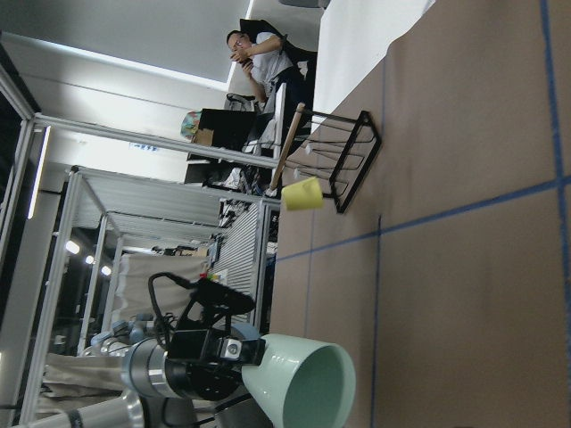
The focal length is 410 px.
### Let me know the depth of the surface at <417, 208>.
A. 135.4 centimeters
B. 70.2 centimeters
B.

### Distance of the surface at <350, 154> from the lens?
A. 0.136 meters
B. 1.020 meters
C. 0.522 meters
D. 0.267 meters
B.

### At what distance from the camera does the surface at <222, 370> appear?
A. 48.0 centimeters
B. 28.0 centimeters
A.

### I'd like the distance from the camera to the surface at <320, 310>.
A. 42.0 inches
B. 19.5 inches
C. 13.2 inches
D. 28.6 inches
A.

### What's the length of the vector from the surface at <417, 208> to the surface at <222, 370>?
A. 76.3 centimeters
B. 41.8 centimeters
B.

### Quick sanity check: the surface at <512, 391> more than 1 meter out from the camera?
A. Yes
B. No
B.

